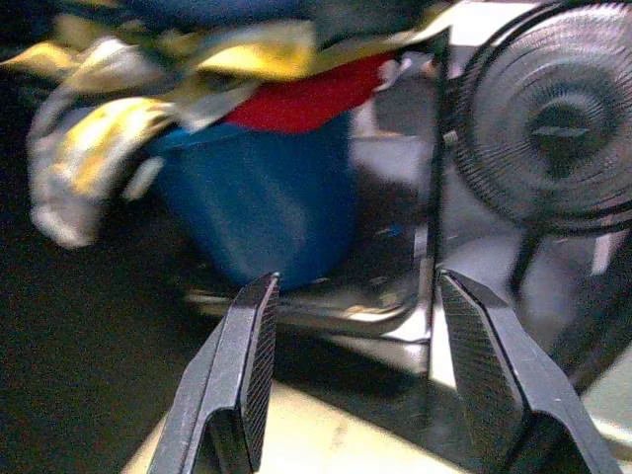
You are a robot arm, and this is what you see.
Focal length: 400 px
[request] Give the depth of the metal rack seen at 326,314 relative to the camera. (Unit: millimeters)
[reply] Around 528 millimeters.
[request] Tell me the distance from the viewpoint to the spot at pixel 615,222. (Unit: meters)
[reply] Around 0.591 meters.
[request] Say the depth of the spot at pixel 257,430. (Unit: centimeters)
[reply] Around 8.0 centimeters.
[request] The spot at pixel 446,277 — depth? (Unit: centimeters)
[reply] Around 10.8 centimeters.
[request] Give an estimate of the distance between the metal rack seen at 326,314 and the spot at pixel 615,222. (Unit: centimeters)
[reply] Around 45.2 centimeters.
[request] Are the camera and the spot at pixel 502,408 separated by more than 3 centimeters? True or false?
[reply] True.
